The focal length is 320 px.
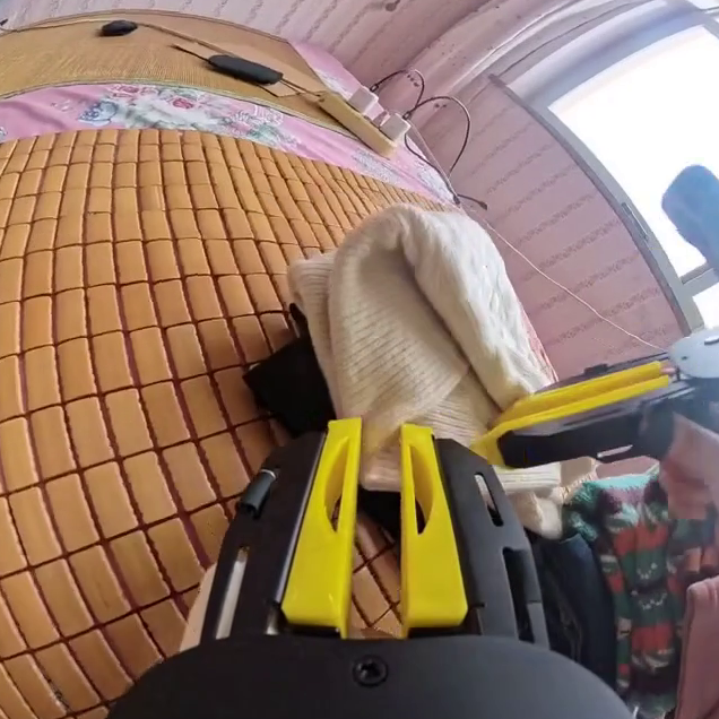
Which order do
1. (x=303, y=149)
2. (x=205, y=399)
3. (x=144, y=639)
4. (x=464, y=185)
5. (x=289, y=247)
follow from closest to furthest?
1. (x=144, y=639)
2. (x=205, y=399)
3. (x=289, y=247)
4. (x=303, y=149)
5. (x=464, y=185)

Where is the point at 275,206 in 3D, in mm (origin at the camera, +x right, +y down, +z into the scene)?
(-91, -166, 323)

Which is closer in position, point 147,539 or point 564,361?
point 147,539

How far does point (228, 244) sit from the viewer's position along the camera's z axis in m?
0.260

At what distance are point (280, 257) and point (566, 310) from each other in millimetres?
1152

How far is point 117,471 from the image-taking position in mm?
137

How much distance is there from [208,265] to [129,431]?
143 mm

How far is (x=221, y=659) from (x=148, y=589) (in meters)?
0.129

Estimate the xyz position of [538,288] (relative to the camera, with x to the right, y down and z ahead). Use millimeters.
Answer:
(691, -302, 1126)

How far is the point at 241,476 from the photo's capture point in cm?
17.6

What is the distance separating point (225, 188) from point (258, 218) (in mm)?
54

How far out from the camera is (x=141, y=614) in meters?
0.105

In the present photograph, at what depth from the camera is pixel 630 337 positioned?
0.897 metres

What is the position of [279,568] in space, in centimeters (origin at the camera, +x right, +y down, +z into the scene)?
(-1.9, 4.6, 6.1)

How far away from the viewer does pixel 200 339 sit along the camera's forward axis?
8.07 inches

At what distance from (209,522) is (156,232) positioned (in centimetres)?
22.3

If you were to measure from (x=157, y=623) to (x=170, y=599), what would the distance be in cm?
1.5

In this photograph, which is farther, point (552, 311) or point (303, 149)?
point (552, 311)

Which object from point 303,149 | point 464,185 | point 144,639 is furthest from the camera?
point 464,185

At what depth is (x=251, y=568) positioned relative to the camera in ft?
0.199

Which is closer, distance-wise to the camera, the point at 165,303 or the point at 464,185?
the point at 165,303

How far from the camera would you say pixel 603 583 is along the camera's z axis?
19.2 centimetres

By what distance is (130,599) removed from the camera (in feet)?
0.348
